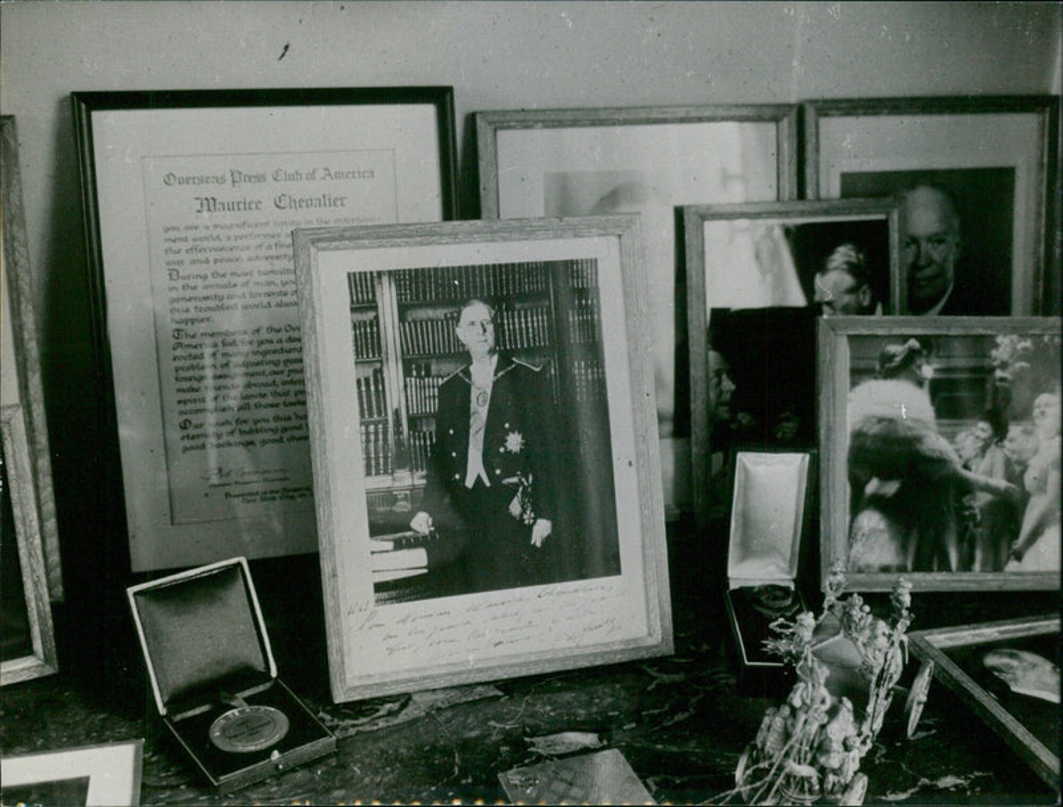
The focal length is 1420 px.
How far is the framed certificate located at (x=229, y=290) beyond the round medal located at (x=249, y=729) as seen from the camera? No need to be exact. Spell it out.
nineteen centimetres
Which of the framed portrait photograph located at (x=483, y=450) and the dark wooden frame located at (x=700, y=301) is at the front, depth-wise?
the framed portrait photograph
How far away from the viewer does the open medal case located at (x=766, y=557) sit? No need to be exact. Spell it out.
one hundred twenty-seven centimetres
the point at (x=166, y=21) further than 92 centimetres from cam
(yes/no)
yes
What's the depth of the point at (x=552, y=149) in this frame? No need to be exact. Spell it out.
one hundred thirty-four centimetres
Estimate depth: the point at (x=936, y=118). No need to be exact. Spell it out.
one hundred forty centimetres
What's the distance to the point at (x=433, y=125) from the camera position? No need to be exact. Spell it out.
one hundred thirty-one centimetres
